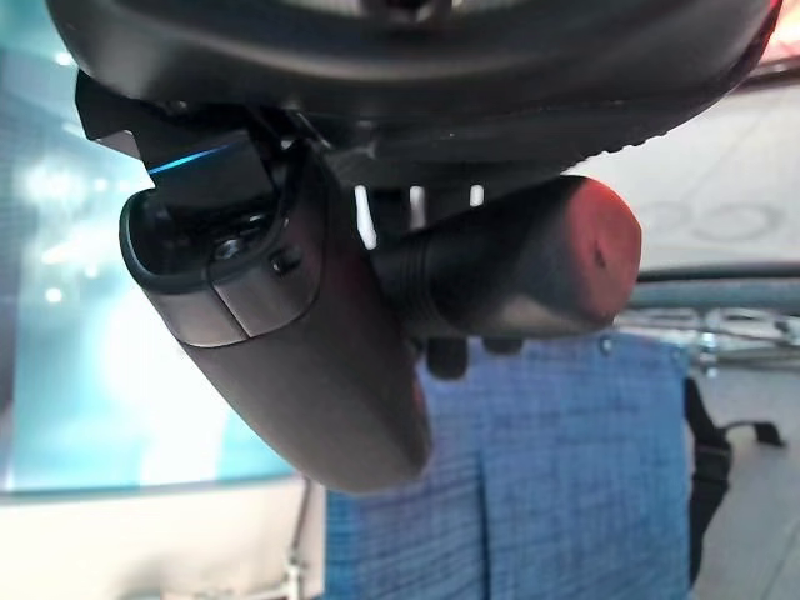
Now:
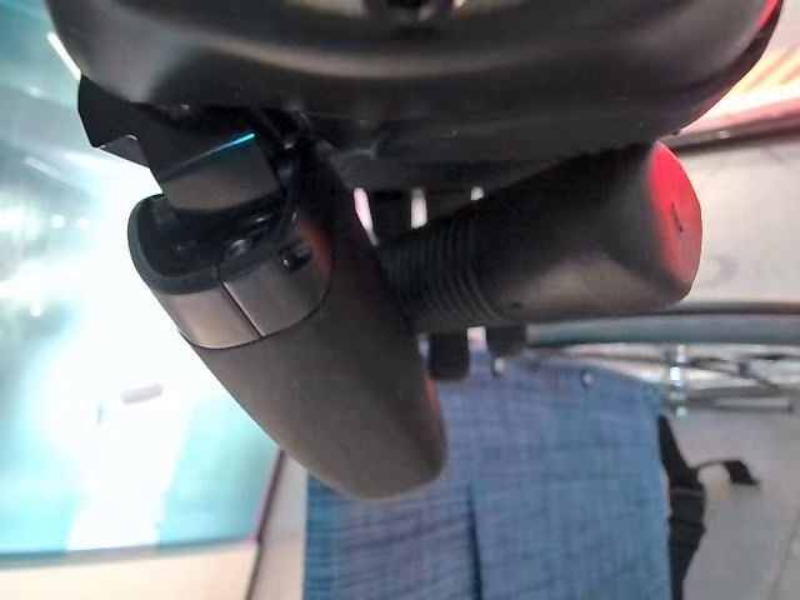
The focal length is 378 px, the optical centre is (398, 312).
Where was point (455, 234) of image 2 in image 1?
moved
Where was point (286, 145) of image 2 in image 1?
on the gripper
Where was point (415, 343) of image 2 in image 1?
on the gripper
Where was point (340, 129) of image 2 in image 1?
on the gripper
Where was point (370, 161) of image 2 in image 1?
on the gripper
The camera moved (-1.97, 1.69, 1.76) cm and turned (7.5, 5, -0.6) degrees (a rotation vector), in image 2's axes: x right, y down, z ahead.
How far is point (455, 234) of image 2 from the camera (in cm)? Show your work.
Same point in image 1: it moved, so can't triangulate
Depth by eye ≈ 7.4 cm
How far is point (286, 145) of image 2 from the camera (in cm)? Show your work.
Same point in image 1: it moves with the camera, so can't triangulate
Depth by eye ≈ 5.5 cm
